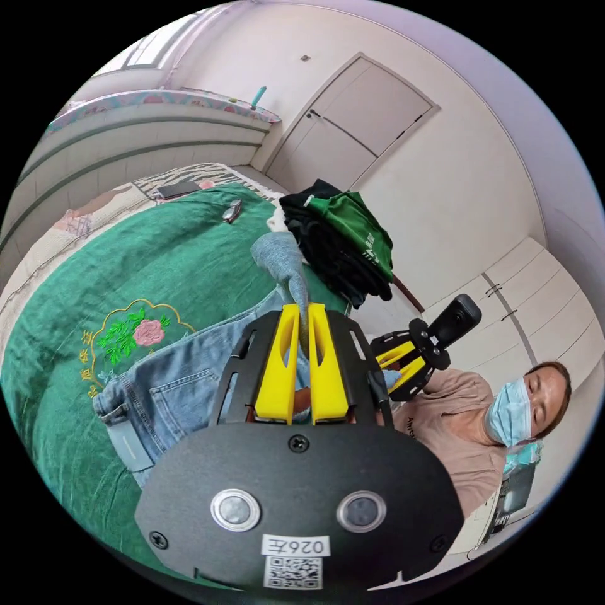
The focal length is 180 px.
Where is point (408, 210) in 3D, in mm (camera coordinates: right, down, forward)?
(1340, -1240, 1841)

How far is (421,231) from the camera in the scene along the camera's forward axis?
1926mm

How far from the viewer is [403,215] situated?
189.9 cm

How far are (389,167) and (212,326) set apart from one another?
249.3cm

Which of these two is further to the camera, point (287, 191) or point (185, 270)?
point (287, 191)

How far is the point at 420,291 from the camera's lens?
2382 millimetres

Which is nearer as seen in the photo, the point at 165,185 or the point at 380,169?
the point at 165,185

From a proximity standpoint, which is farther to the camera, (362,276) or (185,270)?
(362,276)

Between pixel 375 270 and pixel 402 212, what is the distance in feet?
6.395

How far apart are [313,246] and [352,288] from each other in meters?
0.213

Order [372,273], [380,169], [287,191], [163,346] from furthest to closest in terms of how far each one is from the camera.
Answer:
[287,191] > [380,169] > [372,273] > [163,346]

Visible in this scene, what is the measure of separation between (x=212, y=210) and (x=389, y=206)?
2165 millimetres

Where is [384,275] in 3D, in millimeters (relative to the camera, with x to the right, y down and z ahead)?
(301, -120, 617)

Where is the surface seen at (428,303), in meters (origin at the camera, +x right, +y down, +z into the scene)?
(2.002, -0.071, 2.437)

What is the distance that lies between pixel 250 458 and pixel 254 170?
280.8cm

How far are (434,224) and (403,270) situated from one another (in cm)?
78.2

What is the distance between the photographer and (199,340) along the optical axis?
1.130ft

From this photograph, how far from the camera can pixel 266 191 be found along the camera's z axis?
0.837 m

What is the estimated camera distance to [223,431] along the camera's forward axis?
1.87 inches

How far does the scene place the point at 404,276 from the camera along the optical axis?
7.638 ft

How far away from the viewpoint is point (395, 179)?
1.683 meters

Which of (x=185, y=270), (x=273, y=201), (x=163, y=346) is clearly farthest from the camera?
(x=273, y=201)

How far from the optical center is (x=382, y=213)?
77.77 inches
